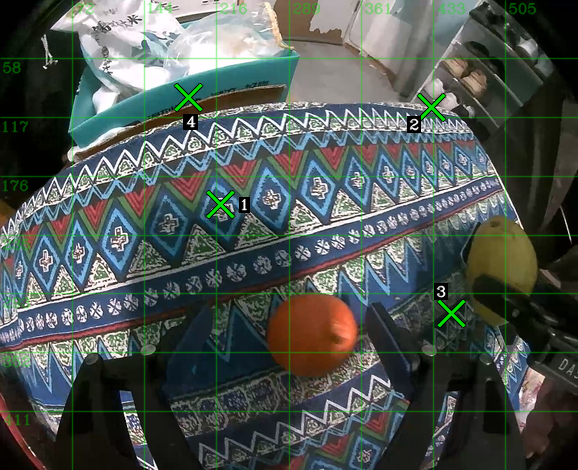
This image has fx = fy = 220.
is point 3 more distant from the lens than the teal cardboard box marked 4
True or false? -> False
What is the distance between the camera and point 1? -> Close to 0.140 metres.
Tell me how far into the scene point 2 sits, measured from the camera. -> Around 0.208 metres.
